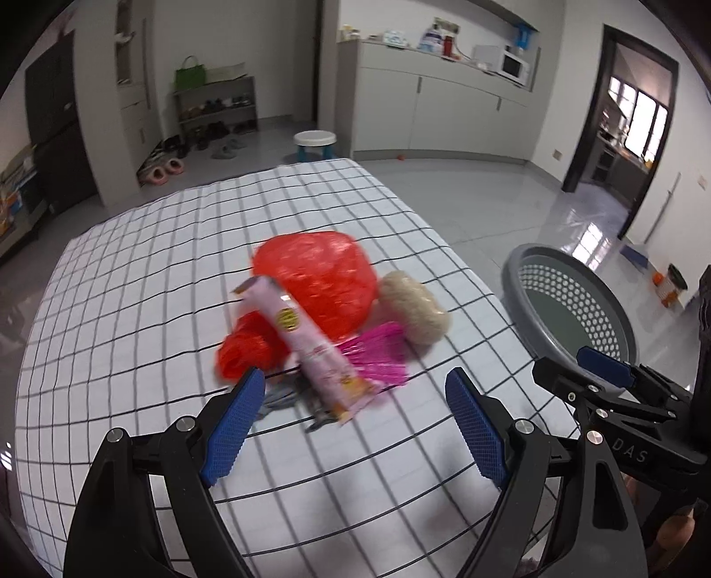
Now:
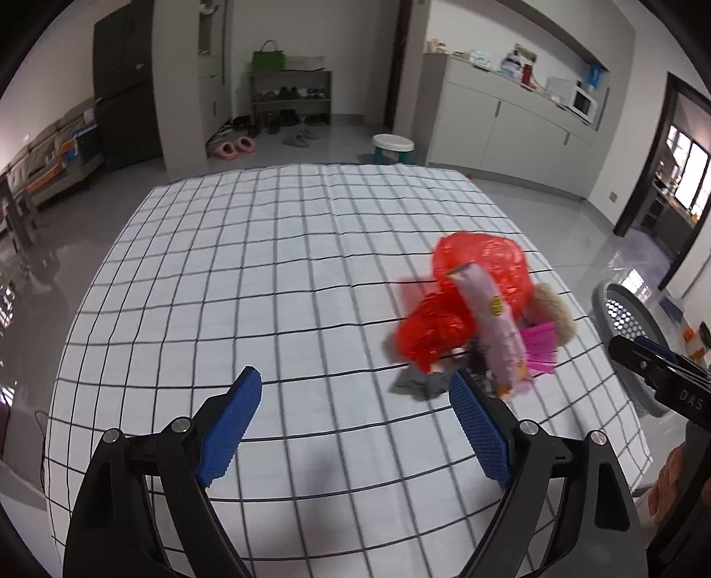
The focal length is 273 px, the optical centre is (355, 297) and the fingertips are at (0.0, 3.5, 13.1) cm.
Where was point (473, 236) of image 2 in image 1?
[278, 241]
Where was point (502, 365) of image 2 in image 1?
[321, 384]
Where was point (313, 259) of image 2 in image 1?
[169, 291]
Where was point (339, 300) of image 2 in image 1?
[182, 329]
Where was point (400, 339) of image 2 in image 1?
[218, 363]
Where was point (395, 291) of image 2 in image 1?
[232, 311]
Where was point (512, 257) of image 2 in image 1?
[326, 255]
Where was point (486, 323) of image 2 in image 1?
[287, 340]
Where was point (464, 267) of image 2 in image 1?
[253, 282]
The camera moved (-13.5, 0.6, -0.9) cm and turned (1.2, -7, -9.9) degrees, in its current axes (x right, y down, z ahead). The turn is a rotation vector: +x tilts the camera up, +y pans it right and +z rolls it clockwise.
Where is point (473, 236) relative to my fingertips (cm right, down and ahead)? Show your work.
Match in image 1: (278, 241)
Lens distortion: too large to triangulate
Estimated depth ≈ 22.8 cm
Right of the camera ≈ 10.7 cm
Down from the camera ≈ -5.6 cm
From the fingertips = (right, down, depth) − fingertips = (10.7, -5.6, 22.8) − (0.0, 3.5, 13.1) = (10.7, -9.1, 9.7) cm
Is that point where the fingertips would close? no
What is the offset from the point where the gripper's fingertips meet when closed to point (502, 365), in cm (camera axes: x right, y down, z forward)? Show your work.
Match in image 1: (321, 384)
Lens distortion: too large to triangulate
Estimated depth ≈ 19.9 cm
Right of the camera ≈ 12.2 cm
Down from the camera ≈ 5.6 cm
From the fingertips = (right, down, depth) − fingertips = (12.2, 5.6, 19.9) − (0.0, 3.5, 13.1) = (12.2, 2.1, 6.8) cm
Is that point where the fingertips would close? no
